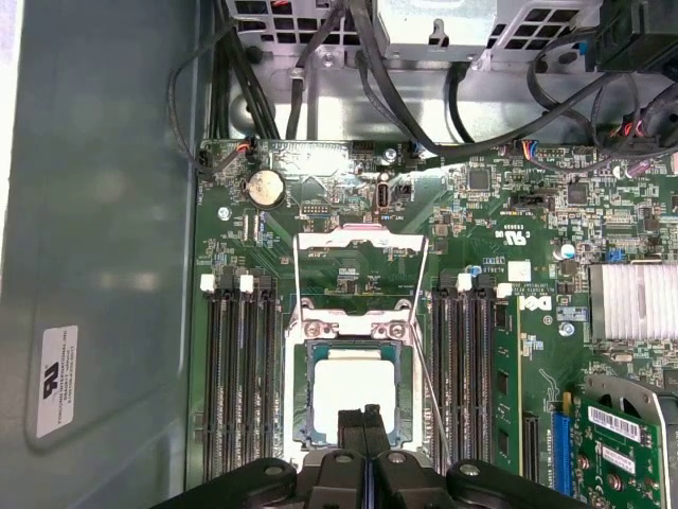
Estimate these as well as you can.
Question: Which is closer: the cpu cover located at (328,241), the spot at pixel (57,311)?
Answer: the spot at pixel (57,311)

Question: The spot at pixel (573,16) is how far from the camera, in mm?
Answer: 226mm

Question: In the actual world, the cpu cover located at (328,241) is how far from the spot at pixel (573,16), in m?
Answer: 0.181m

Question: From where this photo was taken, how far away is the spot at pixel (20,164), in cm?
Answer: 10.6cm

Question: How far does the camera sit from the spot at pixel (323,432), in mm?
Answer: 222mm

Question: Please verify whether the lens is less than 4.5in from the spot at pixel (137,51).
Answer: no

